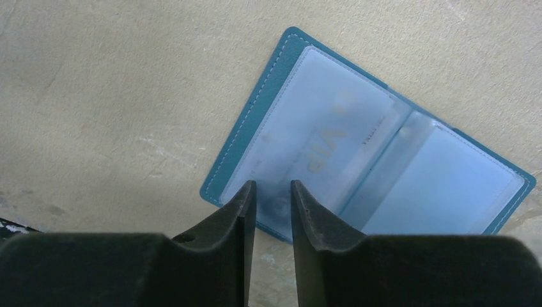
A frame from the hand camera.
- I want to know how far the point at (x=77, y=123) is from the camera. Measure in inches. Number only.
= 6.1
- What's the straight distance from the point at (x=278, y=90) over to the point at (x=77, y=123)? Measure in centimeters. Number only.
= 11.5
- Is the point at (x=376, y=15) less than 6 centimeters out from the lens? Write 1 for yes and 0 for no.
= 0
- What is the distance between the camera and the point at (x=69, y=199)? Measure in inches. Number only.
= 6.5
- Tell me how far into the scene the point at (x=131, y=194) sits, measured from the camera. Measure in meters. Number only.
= 0.163
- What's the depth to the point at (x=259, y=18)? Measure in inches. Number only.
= 5.4
